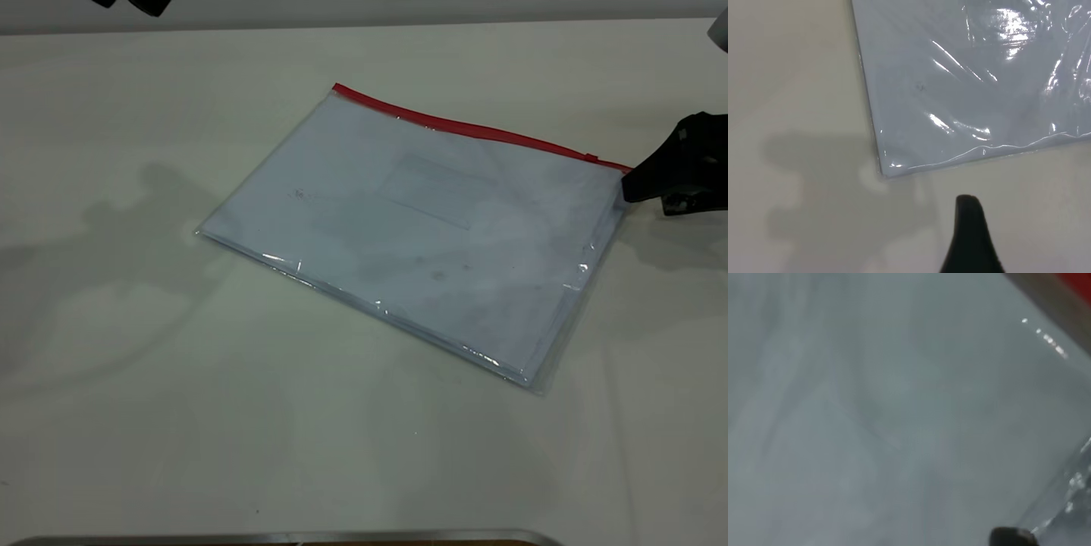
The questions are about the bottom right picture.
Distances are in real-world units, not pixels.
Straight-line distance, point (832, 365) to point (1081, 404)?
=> The distance from point (832, 365) to point (1081, 404) is 74mm.
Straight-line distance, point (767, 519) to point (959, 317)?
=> The distance from point (767, 519) to point (959, 317) is 88mm.
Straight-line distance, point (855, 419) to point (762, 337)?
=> The distance from point (855, 419) to point (762, 337) is 45mm.
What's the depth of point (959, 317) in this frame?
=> In camera coordinates, point (959, 317) has a depth of 176mm.
